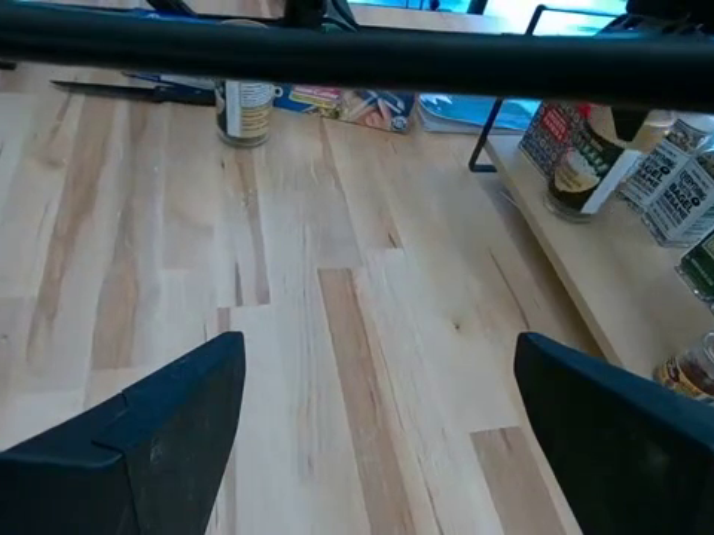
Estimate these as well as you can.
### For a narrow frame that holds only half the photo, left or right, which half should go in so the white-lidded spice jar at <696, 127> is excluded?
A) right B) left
B) left

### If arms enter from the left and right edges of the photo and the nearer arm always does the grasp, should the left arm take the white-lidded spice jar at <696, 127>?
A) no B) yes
A) no

